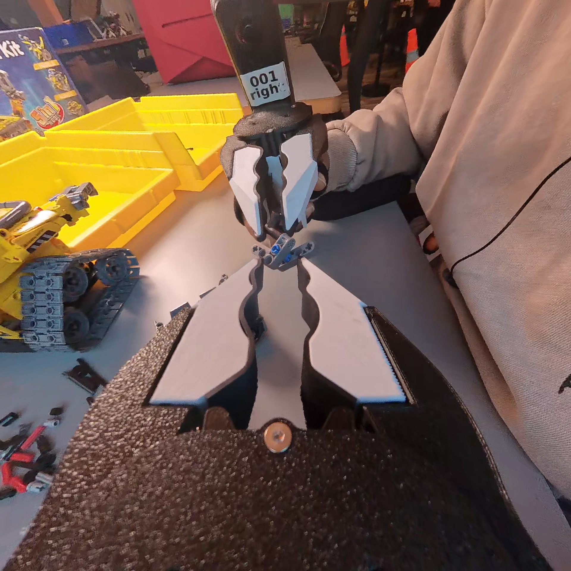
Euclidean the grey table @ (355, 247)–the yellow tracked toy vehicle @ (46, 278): 314 mm
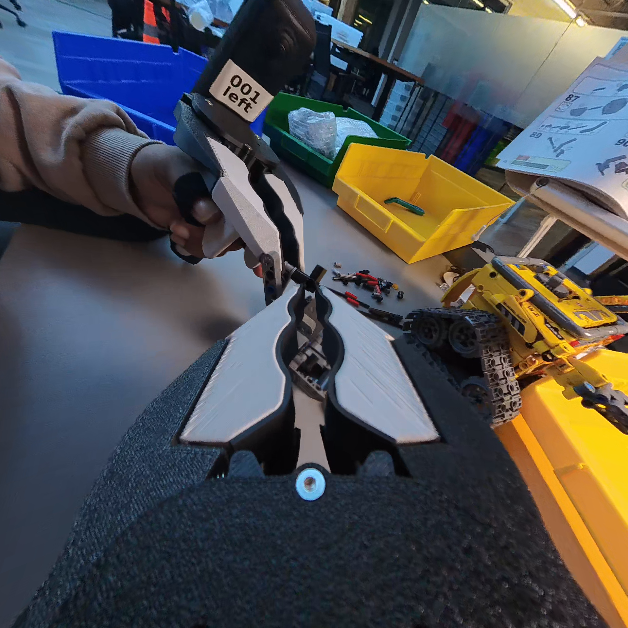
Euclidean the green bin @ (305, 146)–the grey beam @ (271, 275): 490 mm
